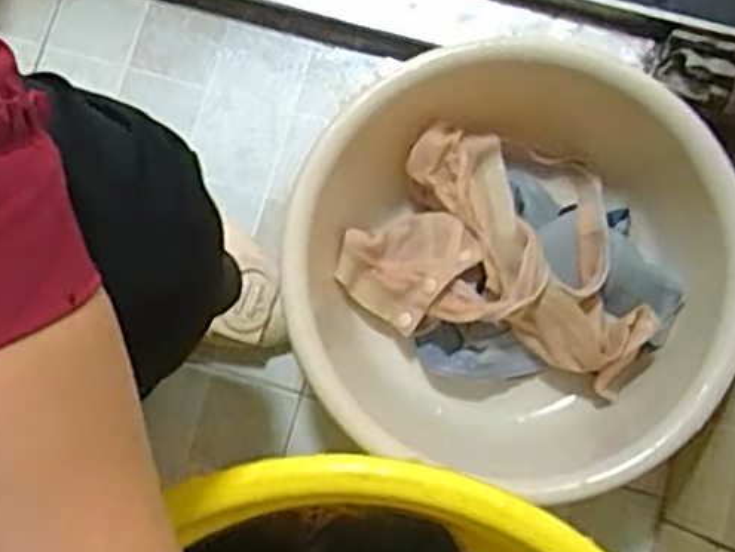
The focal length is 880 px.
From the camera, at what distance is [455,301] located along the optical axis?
657mm

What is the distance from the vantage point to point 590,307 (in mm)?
654

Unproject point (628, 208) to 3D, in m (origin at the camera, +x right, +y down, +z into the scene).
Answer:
(0.209, -0.054, 0.696)

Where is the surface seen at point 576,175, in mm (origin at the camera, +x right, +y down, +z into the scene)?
(170, -81, 706)

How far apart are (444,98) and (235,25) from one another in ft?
0.726

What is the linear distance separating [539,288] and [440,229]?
0.095m

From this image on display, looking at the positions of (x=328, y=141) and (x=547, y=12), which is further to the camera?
(x=547, y=12)

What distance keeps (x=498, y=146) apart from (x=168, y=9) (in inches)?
12.53

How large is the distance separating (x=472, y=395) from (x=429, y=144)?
0.204 meters

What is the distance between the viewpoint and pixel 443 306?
66.0 centimetres

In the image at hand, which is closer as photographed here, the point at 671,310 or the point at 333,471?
the point at 333,471

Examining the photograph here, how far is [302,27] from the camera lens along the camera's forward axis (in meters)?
0.754

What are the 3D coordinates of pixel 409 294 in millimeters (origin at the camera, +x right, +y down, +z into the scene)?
(32, 14, 676)

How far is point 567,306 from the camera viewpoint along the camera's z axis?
25.45 inches

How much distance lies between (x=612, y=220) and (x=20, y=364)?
0.549m

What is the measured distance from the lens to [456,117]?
0.680m

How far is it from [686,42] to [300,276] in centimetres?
36.0

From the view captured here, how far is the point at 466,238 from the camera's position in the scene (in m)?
0.670

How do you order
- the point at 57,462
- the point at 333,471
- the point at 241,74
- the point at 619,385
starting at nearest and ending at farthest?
the point at 57,462
the point at 333,471
the point at 619,385
the point at 241,74

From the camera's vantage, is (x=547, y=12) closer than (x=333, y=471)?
No

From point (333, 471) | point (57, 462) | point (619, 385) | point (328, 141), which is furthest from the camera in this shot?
point (619, 385)

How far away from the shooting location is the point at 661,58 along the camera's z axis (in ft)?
2.287

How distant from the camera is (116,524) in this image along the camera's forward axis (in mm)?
236
